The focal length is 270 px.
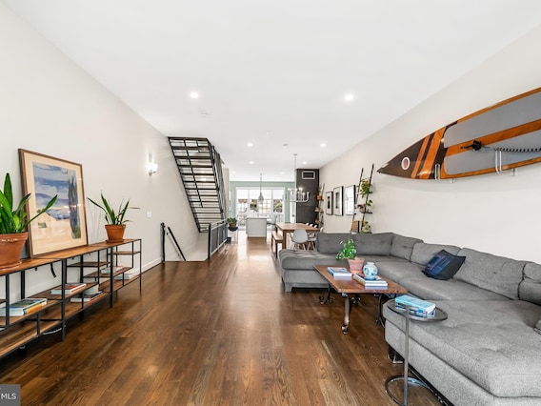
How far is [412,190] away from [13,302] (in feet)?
18.3

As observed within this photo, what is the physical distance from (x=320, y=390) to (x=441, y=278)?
7.15ft

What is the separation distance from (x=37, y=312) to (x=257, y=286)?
295 cm

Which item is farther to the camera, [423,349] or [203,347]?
[203,347]

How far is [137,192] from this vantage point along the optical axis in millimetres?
4881

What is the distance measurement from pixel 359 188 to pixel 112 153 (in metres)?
5.50

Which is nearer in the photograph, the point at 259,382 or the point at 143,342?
the point at 259,382

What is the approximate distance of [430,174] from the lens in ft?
13.5

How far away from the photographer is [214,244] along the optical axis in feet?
24.8

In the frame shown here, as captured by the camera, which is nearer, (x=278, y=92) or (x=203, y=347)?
(x=203, y=347)

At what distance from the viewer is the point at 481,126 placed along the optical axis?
10.7ft

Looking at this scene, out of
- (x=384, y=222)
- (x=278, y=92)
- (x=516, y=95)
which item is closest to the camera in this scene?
(x=516, y=95)

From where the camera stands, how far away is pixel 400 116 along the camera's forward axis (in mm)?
5158

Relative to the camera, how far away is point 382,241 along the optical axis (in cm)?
494

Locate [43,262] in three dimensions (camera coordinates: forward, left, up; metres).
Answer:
(2.22, 1.96, -0.51)

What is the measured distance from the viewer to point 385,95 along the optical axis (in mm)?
4181

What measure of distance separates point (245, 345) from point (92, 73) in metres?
3.83

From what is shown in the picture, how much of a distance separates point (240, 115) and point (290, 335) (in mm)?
3798

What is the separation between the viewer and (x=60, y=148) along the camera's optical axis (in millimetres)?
2995

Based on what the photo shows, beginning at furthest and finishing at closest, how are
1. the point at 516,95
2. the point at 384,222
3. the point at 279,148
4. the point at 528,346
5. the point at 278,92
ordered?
the point at 279,148
the point at 384,222
the point at 278,92
the point at 516,95
the point at 528,346

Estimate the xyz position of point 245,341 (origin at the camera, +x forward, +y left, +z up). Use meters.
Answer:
(2.61, 0.25, -1.36)

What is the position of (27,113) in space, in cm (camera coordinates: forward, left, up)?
(255, 242, 89)

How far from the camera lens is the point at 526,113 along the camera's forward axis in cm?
276
